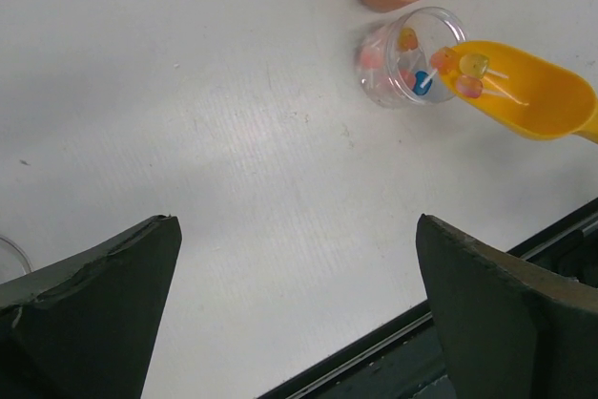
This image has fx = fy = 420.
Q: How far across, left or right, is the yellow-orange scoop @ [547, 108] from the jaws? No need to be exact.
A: Roughly 19 centimeters right for the yellow-orange scoop @ [547, 108].
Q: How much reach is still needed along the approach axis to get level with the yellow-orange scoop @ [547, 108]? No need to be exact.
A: 16 centimeters.
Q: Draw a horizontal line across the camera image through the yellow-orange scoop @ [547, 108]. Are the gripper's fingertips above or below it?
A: In the camera image, the gripper's fingertips are below the yellow-orange scoop @ [547, 108].
